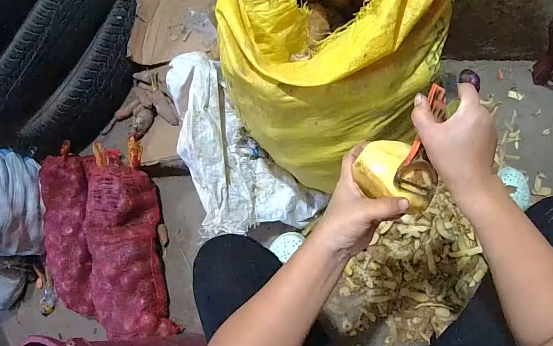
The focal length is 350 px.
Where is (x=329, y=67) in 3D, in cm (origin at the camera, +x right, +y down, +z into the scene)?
(7.3, -15.1, 48.3)

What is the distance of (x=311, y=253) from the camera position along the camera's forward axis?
0.357 meters

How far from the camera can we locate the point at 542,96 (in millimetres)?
777

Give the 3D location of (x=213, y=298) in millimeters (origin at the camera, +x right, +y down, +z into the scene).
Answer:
(-91, 168, 451)

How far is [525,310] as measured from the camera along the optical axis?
0.844 feet

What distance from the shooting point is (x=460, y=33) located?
79.4 cm

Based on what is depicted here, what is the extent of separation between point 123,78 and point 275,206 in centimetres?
67.4

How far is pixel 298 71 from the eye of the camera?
0.515 m

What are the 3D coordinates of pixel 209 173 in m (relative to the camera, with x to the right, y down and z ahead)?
(-0.148, 0.003, 0.758)

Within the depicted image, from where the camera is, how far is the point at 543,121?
2.504 feet

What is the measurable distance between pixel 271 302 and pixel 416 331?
0.571 m

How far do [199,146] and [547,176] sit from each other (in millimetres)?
881

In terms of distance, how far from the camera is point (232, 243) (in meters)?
0.494

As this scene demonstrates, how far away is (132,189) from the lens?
946 mm

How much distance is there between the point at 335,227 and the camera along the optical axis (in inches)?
13.73
